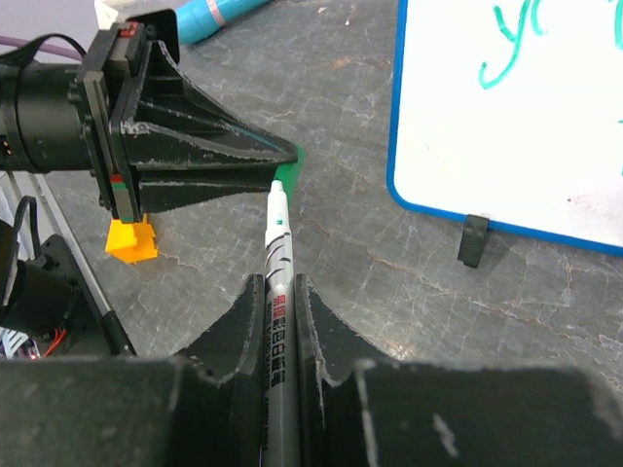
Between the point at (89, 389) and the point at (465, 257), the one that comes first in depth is the point at (89, 389).
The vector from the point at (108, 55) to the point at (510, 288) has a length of 10.6 in.
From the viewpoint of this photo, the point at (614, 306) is 9.8 in away.
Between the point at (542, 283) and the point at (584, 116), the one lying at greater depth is the point at (542, 283).
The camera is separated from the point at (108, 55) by 7.9 in.
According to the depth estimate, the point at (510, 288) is 10.8 in from the camera.
